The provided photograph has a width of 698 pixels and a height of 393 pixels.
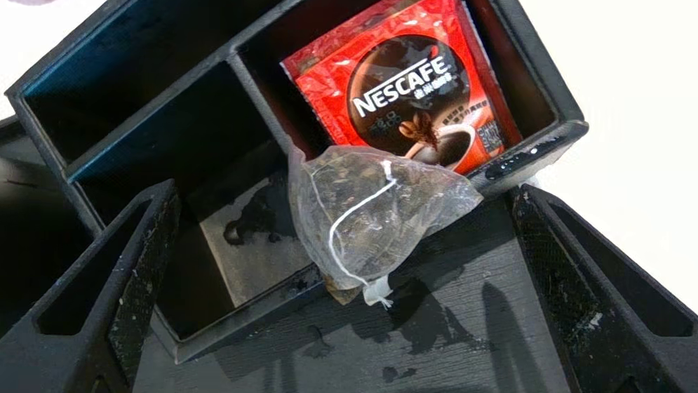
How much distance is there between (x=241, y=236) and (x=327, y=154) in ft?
0.345

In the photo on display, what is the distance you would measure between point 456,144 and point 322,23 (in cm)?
6.7

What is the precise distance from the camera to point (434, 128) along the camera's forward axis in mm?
177

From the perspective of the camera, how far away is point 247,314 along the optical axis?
16.1 cm

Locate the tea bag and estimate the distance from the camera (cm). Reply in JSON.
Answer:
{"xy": [373, 222], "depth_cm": 12.6}

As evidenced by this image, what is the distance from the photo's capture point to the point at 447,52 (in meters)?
0.167

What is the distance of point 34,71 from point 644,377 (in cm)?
19.8

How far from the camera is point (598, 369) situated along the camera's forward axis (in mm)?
87

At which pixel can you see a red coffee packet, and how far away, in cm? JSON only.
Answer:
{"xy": [415, 95], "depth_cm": 17.3}

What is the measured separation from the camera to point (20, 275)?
16.3 cm

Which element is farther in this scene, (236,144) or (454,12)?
(236,144)

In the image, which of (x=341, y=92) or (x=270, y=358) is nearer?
(x=341, y=92)

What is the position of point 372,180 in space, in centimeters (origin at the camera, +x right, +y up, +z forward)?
(0.6, 0.4, 12.7)

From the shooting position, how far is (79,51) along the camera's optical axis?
0.523ft

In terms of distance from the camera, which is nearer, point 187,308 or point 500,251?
point 187,308

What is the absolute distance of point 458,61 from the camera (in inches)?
6.63

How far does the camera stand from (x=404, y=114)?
17.5cm

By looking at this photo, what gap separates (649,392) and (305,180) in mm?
90

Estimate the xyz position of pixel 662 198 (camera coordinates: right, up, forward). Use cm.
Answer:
(14.0, -0.1, 21.5)

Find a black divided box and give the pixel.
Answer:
(296, 103)
